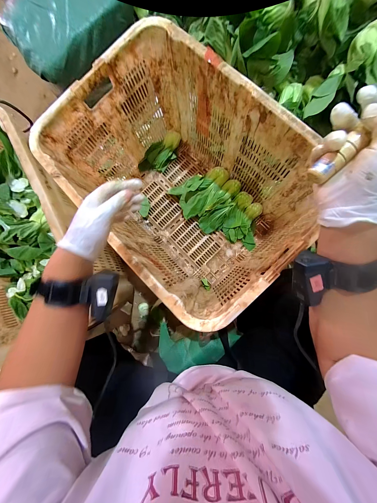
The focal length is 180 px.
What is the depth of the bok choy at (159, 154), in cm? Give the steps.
Edges: (178, 132), (143, 173)
Real size ~ 22.5 cm
Size in pixels = sqrt((178 - 143)**2 + (173 - 132)**2) = 54 px
Distance from the camera = focal length * real size / size in pixels = 180 * 22.5 / 54 = 75.0 cm
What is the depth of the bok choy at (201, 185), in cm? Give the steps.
Edges: (171, 195), (227, 171)
Real size ~ 24.5 cm
Size in pixels = sqrt((227 - 171)**2 + (195 - 171)**2) = 61 px
Distance from the camera = focal length * real size / size in pixels = 180 * 24.5 / 61 = 72.3 cm
